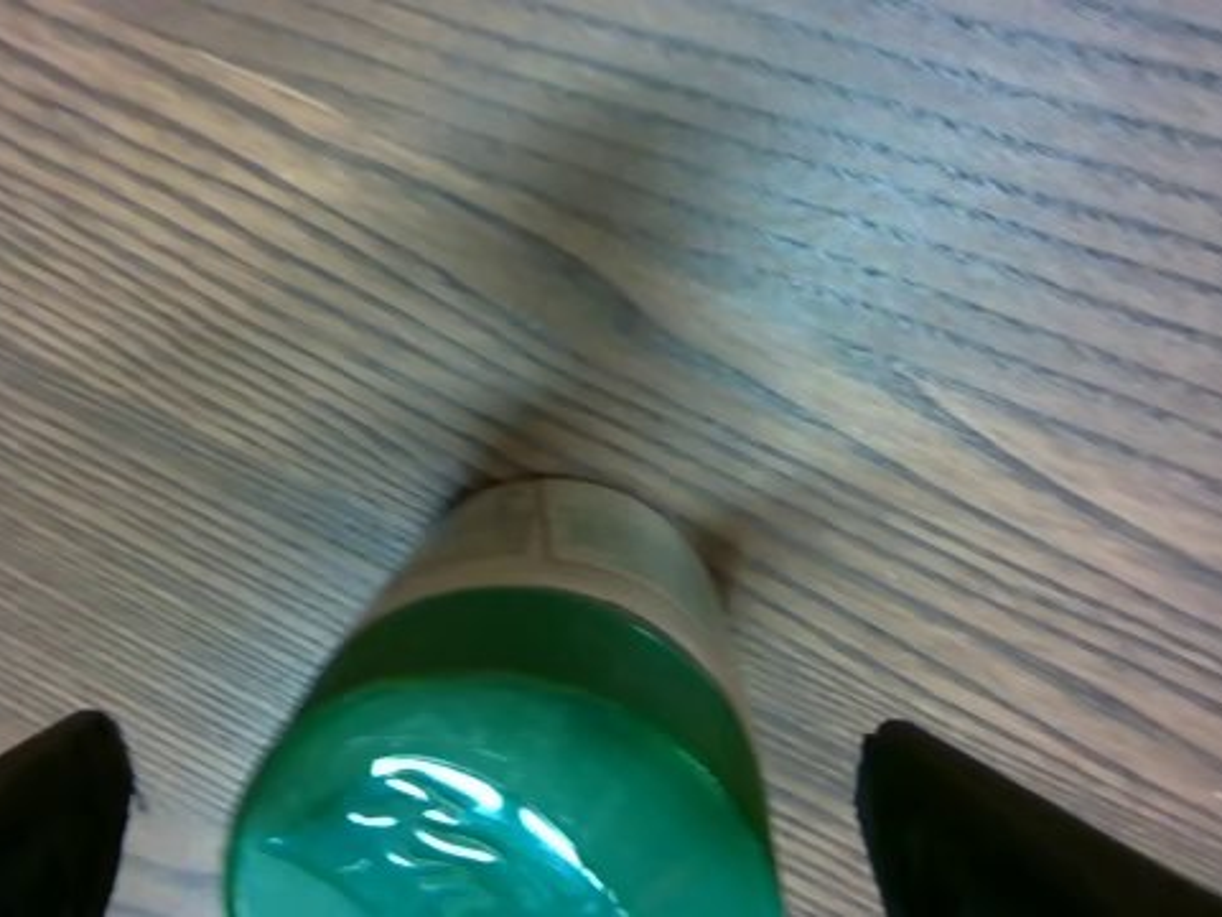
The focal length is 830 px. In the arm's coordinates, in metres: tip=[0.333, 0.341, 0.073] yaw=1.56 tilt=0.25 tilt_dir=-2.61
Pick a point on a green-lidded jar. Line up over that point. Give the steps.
Green-lidded jar: at (510, 775)
Where the gripper would land: (497, 758)
Error right in the image ~ 0.003 m
Error up in the image ~ 0.004 m
Image right, in the arm's axes = (cos(yaw), sin(yaw)) = (cos(1.56), sin(1.56)) = (0.011, 1.000)
Image up, in the arm's axes = (-sin(yaw), cos(yaw)) = (-1.000, 0.011)
Move = error right * image right + error up * image up = 0.003 * (0.011, 1.000) + 0.004 * (-1.000, 0.011) = (-0.004, 0.003) m
Target = tip + move = (0.333, 0.341) + (-0.004, 0.003) = (0.329, 0.344) m
Length of the move = sqrt((-0.004)**2 + 0.003**2) = 0.005 m
Lined up to begin with (within 0.02 m)? 0.005 < 0.02, so yes
